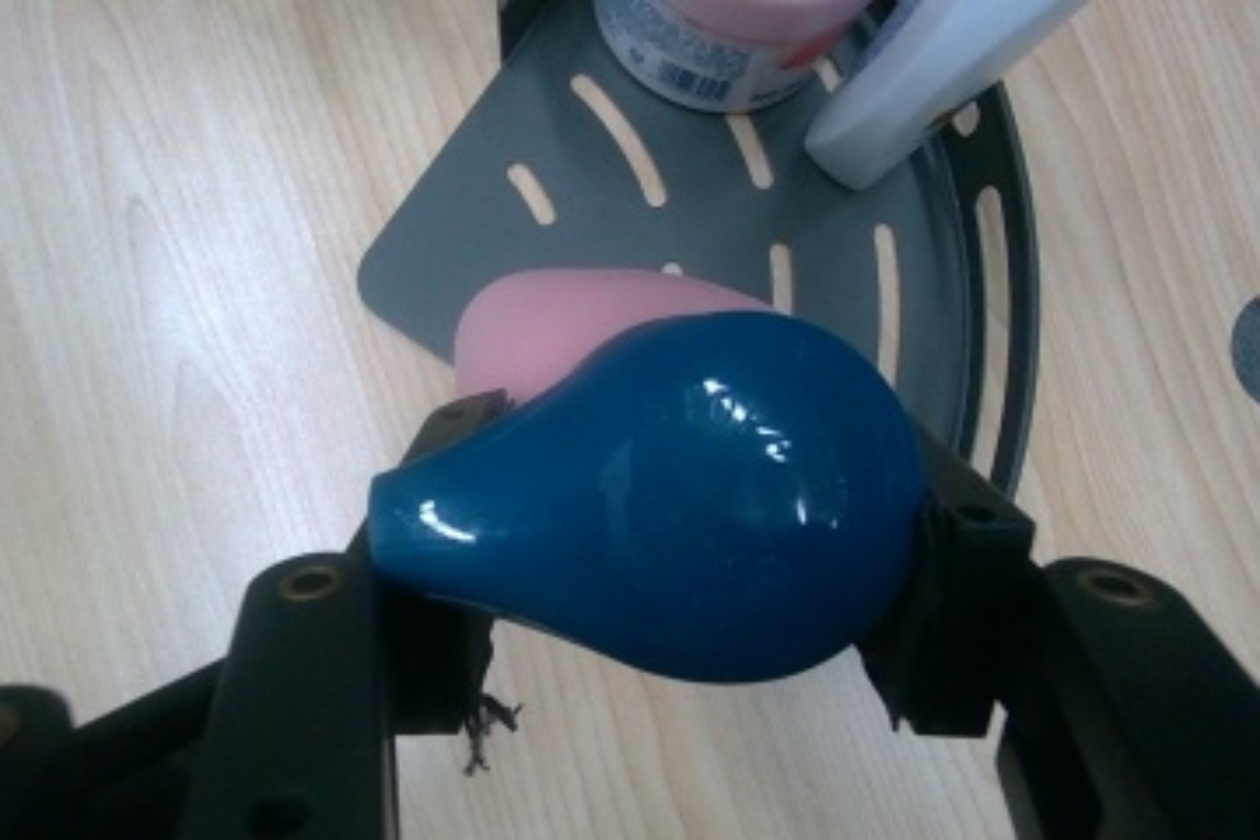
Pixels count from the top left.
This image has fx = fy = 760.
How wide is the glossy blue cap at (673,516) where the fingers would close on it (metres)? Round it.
0.04
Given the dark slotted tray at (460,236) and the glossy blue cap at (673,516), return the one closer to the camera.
glossy blue cap
